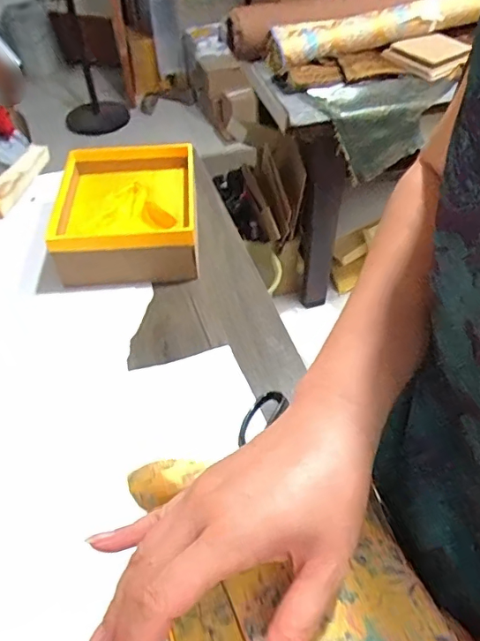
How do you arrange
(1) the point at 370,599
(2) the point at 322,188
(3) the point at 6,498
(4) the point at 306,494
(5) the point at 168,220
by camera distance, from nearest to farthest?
(4) the point at 306,494 → (1) the point at 370,599 → (3) the point at 6,498 → (5) the point at 168,220 → (2) the point at 322,188

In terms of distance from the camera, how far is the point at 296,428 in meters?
0.255

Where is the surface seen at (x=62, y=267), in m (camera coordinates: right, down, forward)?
(-0.267, -0.080, 0.743)

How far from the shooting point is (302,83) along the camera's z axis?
123.2 centimetres

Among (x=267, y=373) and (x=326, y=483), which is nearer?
(x=326, y=483)

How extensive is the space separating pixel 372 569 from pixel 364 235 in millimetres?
1571

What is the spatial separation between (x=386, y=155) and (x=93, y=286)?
832mm

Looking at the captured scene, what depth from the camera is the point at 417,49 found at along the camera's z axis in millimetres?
1352

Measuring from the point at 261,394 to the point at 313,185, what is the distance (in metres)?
0.889

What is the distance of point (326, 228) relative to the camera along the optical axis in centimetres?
150.6

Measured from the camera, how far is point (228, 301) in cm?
74.6

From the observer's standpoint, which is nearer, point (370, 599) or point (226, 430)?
point (370, 599)

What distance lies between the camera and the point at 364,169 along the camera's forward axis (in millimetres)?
1231

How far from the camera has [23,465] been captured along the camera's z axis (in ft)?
2.006

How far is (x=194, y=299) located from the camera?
750 mm

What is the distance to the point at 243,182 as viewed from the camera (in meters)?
1.781

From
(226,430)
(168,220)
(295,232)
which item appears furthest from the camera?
(295,232)

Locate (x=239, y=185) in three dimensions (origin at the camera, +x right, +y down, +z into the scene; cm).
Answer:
(-0.2, -48.6, 178.5)

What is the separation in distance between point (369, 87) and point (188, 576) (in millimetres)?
1279

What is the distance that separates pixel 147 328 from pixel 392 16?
1173 mm

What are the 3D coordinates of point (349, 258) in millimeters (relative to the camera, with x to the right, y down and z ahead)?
(382, -216, 1720)

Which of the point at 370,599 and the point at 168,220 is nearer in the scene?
the point at 370,599

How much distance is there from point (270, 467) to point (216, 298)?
532 millimetres
